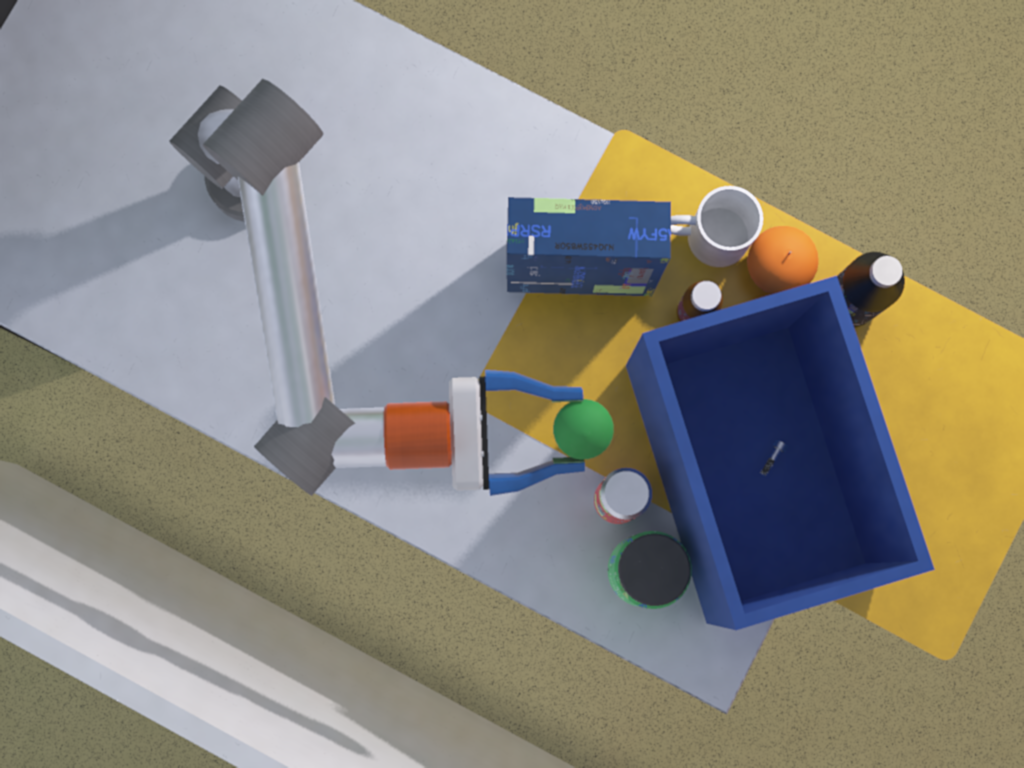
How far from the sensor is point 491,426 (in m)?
1.673

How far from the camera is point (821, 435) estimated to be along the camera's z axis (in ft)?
5.470

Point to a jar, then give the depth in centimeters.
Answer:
(650,570), 151.8 centimeters

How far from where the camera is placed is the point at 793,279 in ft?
5.345

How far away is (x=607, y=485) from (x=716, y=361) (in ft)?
0.779

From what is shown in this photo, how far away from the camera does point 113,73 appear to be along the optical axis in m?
1.726

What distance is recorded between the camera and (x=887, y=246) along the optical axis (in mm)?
2609

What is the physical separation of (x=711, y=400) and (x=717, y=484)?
0.309 ft

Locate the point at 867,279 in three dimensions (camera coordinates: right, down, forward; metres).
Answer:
(0.368, -0.108, 1.546)

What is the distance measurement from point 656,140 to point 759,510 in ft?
3.713

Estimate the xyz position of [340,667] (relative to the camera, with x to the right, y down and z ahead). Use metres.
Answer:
(-0.245, 0.405, 2.135)

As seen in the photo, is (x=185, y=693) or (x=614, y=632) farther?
(x=614, y=632)

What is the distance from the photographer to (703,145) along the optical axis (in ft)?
8.638

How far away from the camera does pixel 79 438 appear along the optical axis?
8.417 feet

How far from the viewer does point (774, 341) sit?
168.1 centimetres

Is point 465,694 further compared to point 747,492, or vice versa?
point 465,694

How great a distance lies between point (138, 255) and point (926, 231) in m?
1.474

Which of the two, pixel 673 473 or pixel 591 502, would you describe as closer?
pixel 673 473

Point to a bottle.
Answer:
[699, 300]
